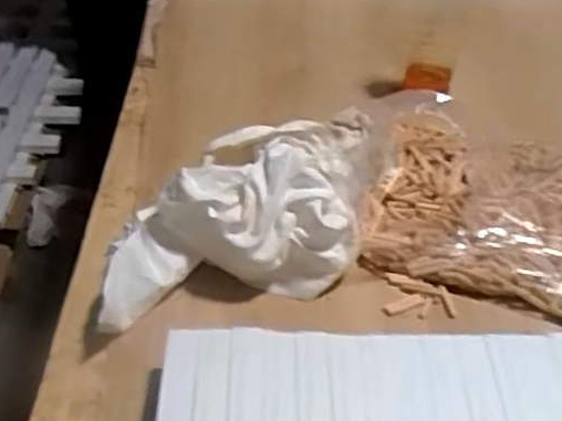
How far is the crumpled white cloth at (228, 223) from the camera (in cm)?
70.6
